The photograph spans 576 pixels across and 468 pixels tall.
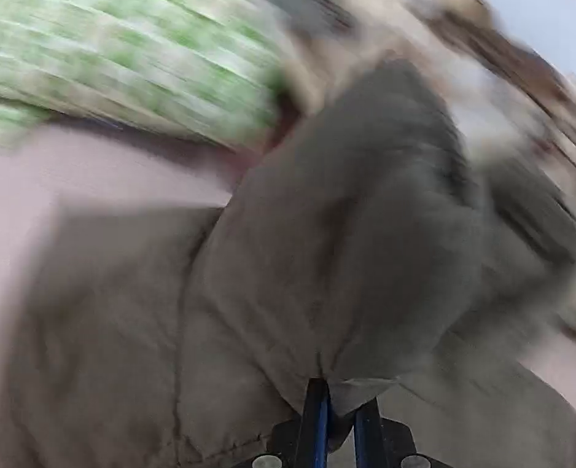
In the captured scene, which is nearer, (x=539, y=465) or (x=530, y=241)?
(x=539, y=465)

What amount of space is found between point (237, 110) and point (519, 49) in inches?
17.85

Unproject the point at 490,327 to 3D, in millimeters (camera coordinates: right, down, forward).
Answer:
(220, 97, 361)

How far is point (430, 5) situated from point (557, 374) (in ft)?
1.962

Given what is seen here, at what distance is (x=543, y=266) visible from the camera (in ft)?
1.272

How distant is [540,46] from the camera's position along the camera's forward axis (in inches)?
21.07

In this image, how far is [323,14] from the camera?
33.7cm

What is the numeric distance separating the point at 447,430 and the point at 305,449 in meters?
0.295

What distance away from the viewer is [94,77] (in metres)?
0.337

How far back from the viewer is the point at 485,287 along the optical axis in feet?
1.304

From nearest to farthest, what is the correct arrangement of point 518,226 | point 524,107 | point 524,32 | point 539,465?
point 539,465
point 518,226
point 524,107
point 524,32

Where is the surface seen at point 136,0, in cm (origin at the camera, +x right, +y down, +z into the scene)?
(-16.0, -24.2, 31.0)

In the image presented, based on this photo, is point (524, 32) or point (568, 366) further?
point (524, 32)

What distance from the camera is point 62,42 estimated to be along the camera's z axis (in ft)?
1.053

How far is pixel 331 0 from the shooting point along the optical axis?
0.346 m

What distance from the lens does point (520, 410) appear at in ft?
1.091

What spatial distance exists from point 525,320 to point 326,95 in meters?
0.331

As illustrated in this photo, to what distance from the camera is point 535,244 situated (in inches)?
15.31

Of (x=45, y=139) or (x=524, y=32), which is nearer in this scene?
(x=45, y=139)

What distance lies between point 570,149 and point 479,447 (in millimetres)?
458

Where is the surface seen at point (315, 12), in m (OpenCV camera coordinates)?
(0.019, -0.224, 0.333)

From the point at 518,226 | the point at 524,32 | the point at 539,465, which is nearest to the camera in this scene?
the point at 539,465

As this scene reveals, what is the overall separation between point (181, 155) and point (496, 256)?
41.3cm
